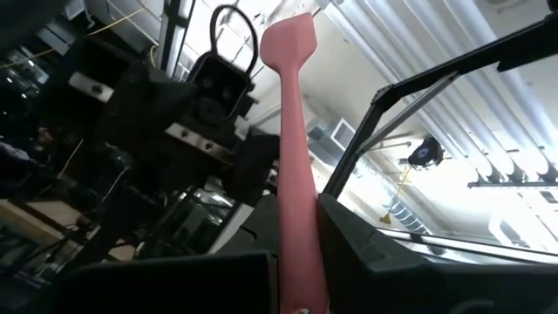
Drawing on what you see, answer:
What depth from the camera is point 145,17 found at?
3608 millimetres

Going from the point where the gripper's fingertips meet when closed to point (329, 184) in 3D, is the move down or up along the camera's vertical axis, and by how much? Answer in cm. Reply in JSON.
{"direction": "down", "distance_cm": 4.5}

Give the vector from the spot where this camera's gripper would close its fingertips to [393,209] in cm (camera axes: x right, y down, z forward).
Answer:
(140.8, 60.9, 342.9)

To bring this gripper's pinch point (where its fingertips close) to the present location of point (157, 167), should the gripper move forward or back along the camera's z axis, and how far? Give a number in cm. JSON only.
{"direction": "forward", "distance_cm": 10.9}

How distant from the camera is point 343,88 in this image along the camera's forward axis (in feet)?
9.402

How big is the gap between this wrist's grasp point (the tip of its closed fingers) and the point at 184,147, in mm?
141

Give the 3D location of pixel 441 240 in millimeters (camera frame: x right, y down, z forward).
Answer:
(1548, 775, 2696)

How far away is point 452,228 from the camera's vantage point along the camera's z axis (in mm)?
3736

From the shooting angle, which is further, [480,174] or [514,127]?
[480,174]

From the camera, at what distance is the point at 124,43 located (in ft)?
14.538

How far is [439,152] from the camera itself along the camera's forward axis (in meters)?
2.610

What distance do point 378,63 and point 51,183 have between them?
3953 mm

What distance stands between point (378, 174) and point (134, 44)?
13.430 ft

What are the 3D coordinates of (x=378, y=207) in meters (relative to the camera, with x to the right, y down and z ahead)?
(1.266, 0.611, 3.640)

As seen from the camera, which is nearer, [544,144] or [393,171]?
[544,144]

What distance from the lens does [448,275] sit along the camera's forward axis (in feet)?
0.133

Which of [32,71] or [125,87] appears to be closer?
[125,87]

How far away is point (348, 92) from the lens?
2.871m

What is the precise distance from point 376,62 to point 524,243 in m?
2.243

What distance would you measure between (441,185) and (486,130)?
154.6cm

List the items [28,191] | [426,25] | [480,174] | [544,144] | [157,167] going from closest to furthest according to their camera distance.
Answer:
[157,167], [426,25], [544,144], [480,174], [28,191]

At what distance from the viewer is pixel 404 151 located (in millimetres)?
3151

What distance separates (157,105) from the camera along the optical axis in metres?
0.193

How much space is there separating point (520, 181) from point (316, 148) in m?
1.866

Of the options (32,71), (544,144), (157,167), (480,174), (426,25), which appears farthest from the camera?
(32,71)

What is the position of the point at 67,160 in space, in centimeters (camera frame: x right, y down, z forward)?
(-276.8, 0.3, 362.8)

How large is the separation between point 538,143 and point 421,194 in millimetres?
1938
